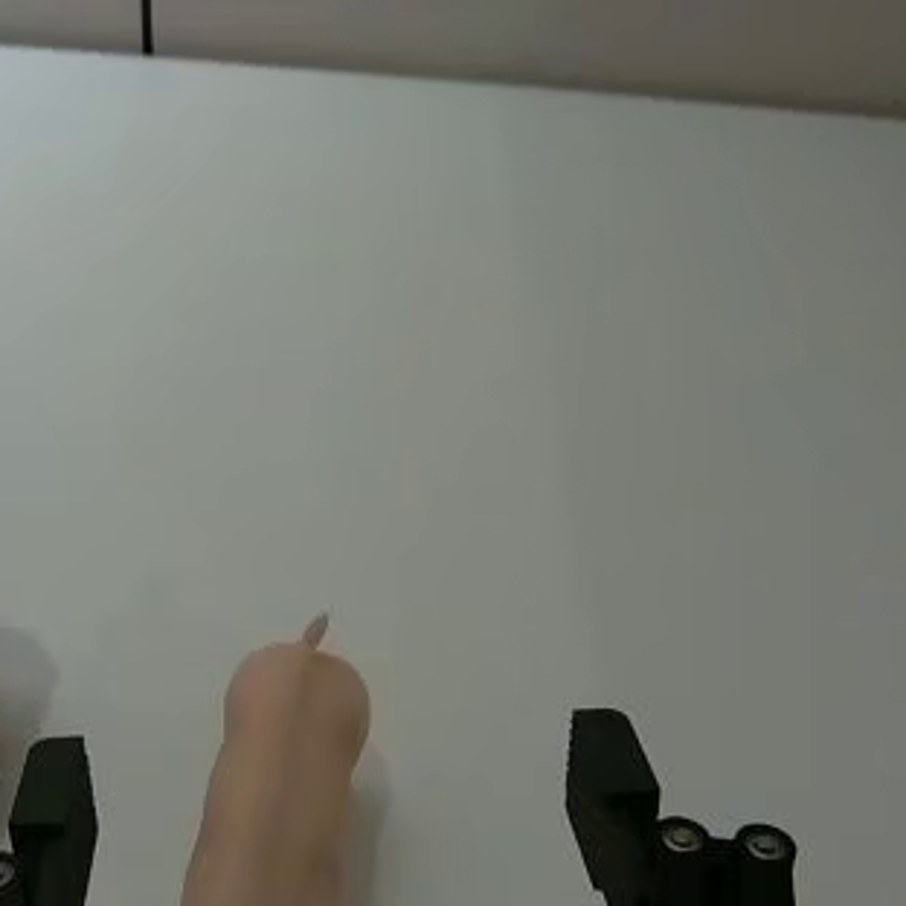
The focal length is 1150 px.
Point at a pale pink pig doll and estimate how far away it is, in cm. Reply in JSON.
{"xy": [259, 901], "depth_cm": 20.7}
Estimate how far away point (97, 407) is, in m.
0.35
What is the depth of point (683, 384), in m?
0.37
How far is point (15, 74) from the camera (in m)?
0.49
